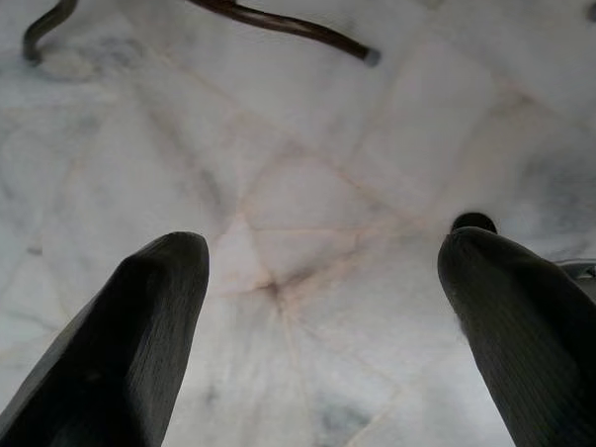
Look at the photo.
- camera range to the point at <363, 406>: 657mm
- the point at <279, 391> distance from lens: 680mm
- lens-to-point at <323, 361> distance: 666mm
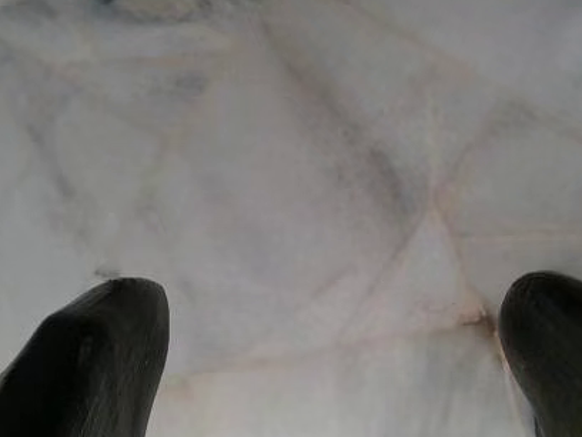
- camera range to the point at <280, 174>: 712mm
- the point at <180, 117> distance from lens: 766mm
- lens-to-point at <82, 364> distance: 65mm
